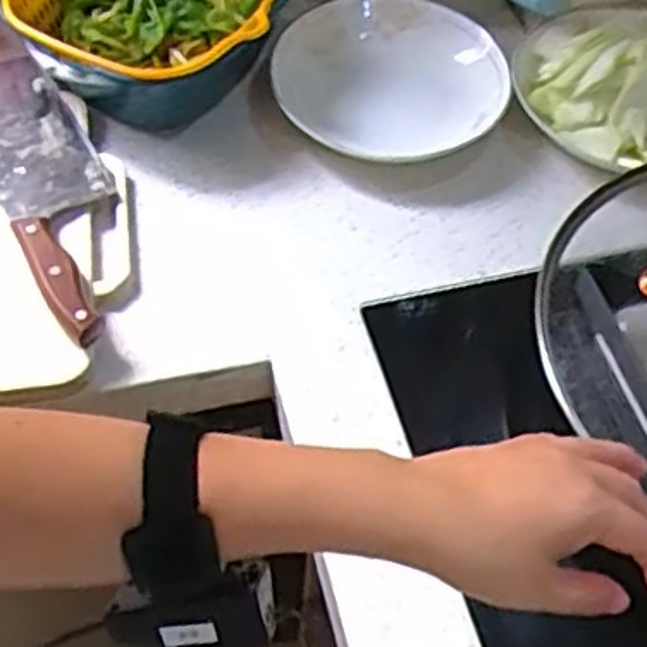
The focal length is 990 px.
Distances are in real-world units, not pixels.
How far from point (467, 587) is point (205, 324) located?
342 millimetres

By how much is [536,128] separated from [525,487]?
43.5 centimetres

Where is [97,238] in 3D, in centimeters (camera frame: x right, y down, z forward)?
(-16.8, -6.3, 72.9)

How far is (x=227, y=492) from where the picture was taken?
39.0cm

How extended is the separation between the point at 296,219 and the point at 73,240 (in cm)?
16.7

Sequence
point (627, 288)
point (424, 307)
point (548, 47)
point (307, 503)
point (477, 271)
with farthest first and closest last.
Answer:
point (424, 307) → point (548, 47) → point (477, 271) → point (627, 288) → point (307, 503)

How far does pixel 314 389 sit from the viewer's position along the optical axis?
2.231 ft

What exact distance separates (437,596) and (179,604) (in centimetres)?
21.8

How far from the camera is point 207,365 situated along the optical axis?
0.68 m

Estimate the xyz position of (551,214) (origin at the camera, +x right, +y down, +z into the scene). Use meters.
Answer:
(0.177, -0.085, 0.763)

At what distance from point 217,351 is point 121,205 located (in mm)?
144

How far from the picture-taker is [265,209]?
0.76m

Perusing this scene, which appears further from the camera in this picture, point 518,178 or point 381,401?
point 518,178

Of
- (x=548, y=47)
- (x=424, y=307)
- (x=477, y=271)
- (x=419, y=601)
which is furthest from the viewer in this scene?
(x=424, y=307)

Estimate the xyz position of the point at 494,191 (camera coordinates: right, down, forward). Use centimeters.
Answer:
(13.5, -10.4, 77.6)

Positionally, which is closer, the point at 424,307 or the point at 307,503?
the point at 307,503

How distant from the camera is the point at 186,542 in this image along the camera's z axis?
396 millimetres

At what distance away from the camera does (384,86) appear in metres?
0.80

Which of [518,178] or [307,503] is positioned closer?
[307,503]

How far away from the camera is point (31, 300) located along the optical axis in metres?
0.67

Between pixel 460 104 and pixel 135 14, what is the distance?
0.27 metres

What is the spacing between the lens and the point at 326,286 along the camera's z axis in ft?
2.34

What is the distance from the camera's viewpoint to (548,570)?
41.0 centimetres
